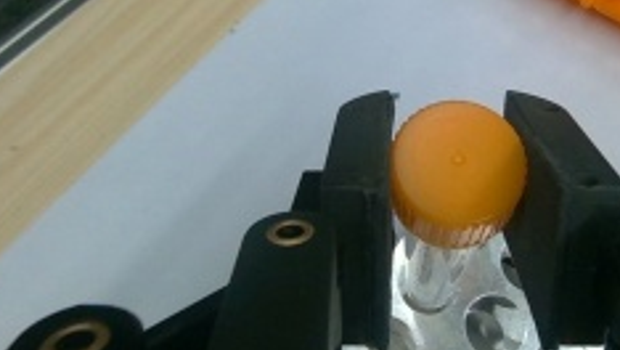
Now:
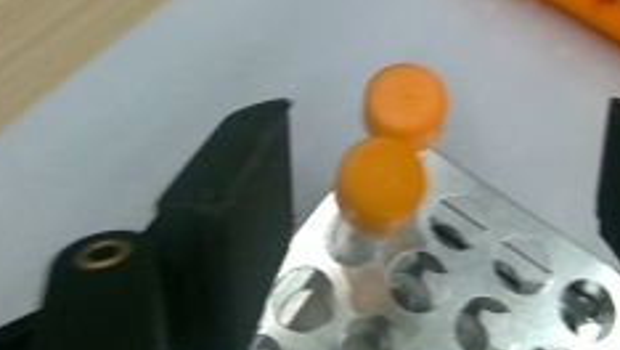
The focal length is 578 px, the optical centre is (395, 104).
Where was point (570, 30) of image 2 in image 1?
out of view
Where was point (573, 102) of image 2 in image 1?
out of view
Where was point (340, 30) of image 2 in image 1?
[389, 57]
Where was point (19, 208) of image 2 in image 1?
[100, 254]
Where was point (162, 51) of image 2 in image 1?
[219, 91]
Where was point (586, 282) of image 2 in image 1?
out of view
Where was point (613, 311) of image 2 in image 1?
out of view
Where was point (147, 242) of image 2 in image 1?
on the gripper
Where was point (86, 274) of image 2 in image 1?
on the gripper
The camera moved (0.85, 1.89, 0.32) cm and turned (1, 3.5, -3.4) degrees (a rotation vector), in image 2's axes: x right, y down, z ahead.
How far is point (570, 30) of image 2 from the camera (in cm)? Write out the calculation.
In image 1: out of view, so can't triangulate
Depth by eye ~ 32.5 cm
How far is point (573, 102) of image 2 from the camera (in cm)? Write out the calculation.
In image 1: out of view, so can't triangulate
Depth by eye ~ 30.1 cm
